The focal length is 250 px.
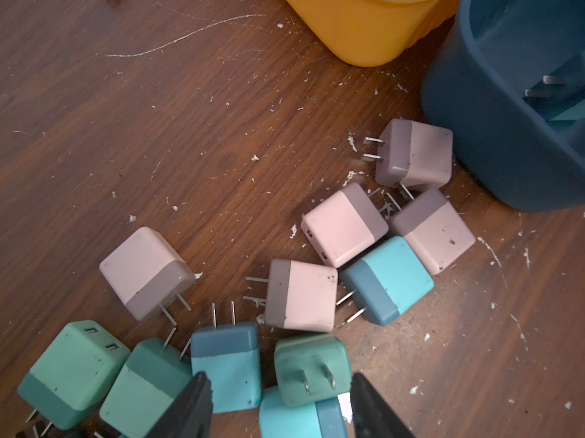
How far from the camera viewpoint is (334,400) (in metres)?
0.132

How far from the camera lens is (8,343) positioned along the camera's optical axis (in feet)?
0.506

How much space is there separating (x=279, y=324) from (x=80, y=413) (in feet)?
0.417

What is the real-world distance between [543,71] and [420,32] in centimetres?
12.5

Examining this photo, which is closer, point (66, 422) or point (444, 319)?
point (66, 422)

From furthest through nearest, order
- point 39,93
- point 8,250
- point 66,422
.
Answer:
point 39,93
point 8,250
point 66,422

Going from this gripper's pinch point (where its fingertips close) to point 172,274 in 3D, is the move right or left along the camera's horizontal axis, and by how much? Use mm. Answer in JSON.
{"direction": "left", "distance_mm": 71}

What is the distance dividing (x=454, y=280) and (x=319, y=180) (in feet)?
0.409

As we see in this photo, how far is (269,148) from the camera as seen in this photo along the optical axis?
0.205 m

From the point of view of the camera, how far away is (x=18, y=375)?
0.150 meters

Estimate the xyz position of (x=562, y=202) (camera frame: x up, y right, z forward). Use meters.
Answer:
(0.010, 0.171, 0.170)

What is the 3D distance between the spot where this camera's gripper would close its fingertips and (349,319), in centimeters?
8.6

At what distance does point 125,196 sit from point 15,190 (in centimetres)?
8.5

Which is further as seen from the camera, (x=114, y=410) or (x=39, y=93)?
(x=39, y=93)

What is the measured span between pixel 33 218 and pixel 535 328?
387 millimetres

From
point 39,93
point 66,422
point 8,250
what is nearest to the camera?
point 66,422

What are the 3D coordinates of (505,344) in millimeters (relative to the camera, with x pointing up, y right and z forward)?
(-87, 156, 185)

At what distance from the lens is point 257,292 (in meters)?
0.178

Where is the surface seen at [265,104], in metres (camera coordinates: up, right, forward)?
(0.089, -0.023, 0.214)

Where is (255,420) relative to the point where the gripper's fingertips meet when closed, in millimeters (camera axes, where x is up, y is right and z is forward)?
(-71, -19, 66)

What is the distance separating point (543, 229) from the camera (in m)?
0.209

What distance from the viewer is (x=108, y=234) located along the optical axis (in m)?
0.178

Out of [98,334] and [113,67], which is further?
[113,67]

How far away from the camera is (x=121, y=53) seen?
0.704 ft

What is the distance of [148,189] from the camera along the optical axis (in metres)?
0.188

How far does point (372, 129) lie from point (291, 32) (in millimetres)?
111

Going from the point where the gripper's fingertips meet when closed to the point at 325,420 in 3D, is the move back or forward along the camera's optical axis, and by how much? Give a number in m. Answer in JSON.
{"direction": "forward", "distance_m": 0.037}
